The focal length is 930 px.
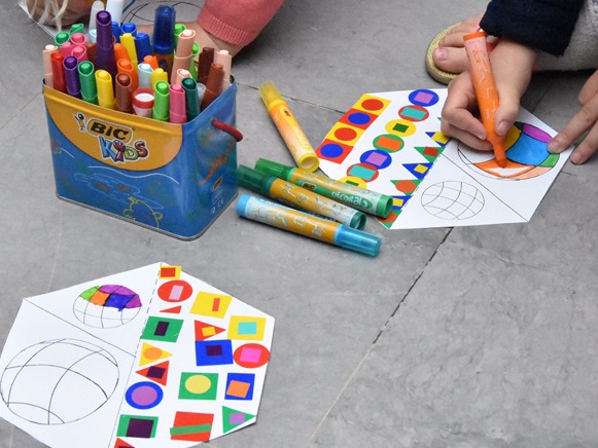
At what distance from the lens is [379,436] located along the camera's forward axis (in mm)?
863

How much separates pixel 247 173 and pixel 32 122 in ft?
1.03

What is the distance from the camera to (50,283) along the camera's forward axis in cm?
99

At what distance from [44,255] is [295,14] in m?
0.61

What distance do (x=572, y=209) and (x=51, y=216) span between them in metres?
0.62

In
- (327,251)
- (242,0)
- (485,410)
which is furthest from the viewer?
(242,0)

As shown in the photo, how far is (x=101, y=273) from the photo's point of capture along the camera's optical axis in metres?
1.01

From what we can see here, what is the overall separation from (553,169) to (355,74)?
0.32 meters

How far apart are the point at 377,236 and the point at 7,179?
45cm

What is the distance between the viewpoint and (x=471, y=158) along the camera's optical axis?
3.89 ft

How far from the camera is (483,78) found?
1.18 meters

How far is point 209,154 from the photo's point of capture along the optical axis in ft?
3.32

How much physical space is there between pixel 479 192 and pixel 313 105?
10.6 inches

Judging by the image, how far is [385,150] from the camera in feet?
3.89

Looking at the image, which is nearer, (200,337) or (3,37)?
(200,337)

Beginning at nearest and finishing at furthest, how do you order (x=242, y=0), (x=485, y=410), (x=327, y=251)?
(x=485, y=410) < (x=327, y=251) < (x=242, y=0)

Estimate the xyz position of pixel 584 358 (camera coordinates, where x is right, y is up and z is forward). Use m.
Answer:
(0.29, -0.14, 0.95)

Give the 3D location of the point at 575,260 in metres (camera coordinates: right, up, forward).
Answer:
(0.31, -0.04, 1.06)

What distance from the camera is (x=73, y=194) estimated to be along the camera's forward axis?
1088 millimetres

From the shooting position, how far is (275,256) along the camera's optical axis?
1044 millimetres

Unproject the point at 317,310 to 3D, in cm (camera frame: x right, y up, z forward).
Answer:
(2, -9, 98)

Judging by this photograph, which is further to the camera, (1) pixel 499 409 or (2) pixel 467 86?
(2) pixel 467 86
